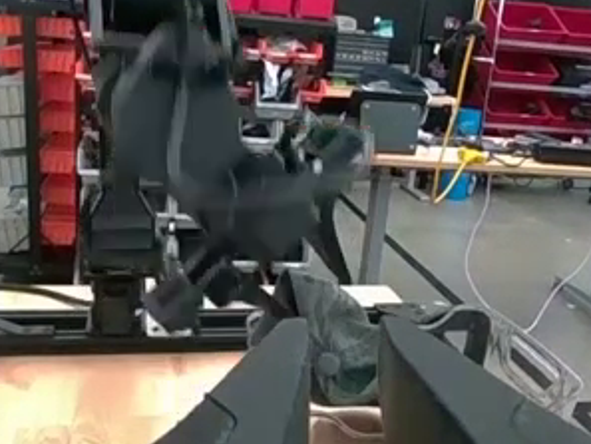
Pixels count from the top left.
(1) Report the depth value at pixel (500, 160).
(A) 12.3 ft (B) 8.0 ft
Solution: B
(2) what's the gap in depth from pixel (199, 4) to pixel (566, 259)
(A) 21.8 ft (B) 11.0 ft
Solution: B
(3) Tell which is farther away: pixel (52, 36) or pixel (574, 208).
(A) pixel (574, 208) (B) pixel (52, 36)
Solution: A
(4) In this picture, how far from the camera is pixel (540, 313)?
(A) 16.2 ft (B) 9.9 ft
Solution: B
(5) Could you tell me how far apart pixel (199, 4) and pixel (540, 313) really are?
(A) 9.7 ft (B) 5.4 ft (C) 17.4 ft
Solution: A
(6) Tell me how far into the scene pixel (36, 34) sits, measured from the camera.
(A) 5.5 ft (B) 7.8 ft (C) 11.2 ft
Solution: B
(7) What's the 3D distance pixel (566, 259) to pixel (52, 36)?
(A) 34.8 ft (B) 18.4 ft (C) 9.7 ft (D) 65.7 ft
Solution: C
(8) Pixel (574, 208) and pixel (500, 160): distance?
(A) 8.6 ft (B) 15.6 ft
Solution: A
